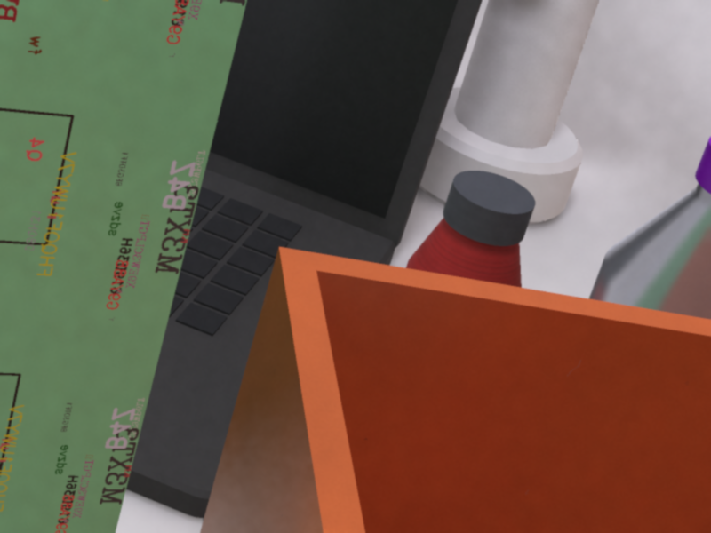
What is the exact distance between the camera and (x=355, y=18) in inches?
31.55

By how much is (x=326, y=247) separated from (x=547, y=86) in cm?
15.0

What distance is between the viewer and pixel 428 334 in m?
0.469

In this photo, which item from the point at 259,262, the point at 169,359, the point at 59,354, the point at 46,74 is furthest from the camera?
the point at 259,262

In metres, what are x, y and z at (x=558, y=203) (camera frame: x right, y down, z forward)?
(0.100, -0.031, 0.903)

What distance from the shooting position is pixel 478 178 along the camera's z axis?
0.646m

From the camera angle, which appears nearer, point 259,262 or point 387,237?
point 259,262

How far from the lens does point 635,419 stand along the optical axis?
0.491 metres

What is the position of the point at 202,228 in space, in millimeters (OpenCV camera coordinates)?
(-66, -16, 787)

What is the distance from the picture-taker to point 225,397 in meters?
0.682

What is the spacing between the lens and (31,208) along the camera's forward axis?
0.323 metres

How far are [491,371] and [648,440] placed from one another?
0.167ft

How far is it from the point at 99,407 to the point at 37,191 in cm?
5.0

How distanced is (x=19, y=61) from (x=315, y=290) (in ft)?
0.501

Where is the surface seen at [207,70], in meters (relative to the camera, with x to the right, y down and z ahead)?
(-0.026, -0.034, 0.318)

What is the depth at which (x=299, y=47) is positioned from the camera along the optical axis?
2.661 ft

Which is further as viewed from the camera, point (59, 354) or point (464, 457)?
point (464, 457)

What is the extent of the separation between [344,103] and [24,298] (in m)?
0.490

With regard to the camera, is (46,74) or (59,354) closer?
(46,74)

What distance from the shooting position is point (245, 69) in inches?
32.28

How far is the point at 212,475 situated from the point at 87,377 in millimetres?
297

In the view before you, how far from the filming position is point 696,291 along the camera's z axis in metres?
0.588

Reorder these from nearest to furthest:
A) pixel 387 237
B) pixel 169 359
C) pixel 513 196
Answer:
pixel 513 196 < pixel 169 359 < pixel 387 237
